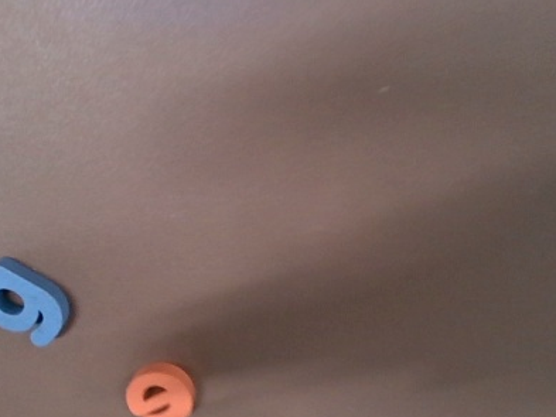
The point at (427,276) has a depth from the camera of 19.6cm.
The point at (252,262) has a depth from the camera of 19.4cm.
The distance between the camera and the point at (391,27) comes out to 17.5cm.
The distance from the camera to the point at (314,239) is 19.2cm.
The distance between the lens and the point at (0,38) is 17.3cm.
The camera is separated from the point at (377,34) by 17.5cm.
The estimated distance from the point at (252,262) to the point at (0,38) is 11.1cm.
